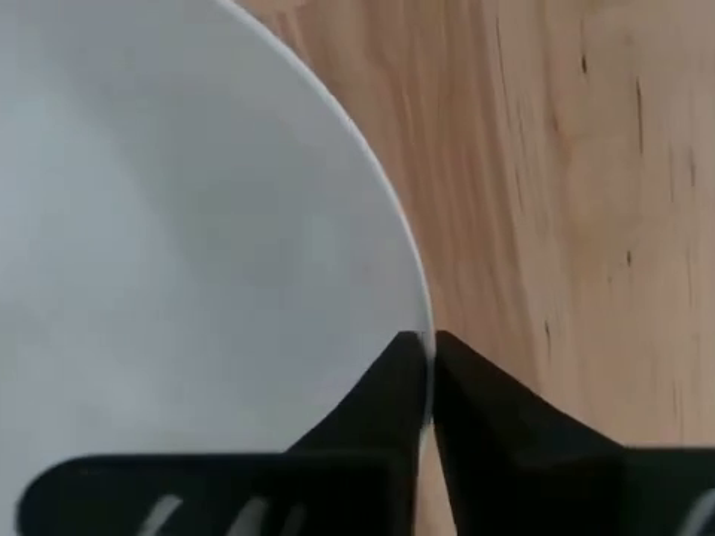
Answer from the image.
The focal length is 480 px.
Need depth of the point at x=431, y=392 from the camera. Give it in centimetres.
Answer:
9.3 centimetres or so.
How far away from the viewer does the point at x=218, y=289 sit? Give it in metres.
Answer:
That's 0.151 metres.
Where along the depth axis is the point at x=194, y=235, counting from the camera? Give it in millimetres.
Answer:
It's about 147 millimetres away.
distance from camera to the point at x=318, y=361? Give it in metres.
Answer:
About 0.144 metres.
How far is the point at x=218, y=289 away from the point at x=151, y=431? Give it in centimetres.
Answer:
About 5.4 centimetres apart.
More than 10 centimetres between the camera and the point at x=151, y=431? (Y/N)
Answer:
Y
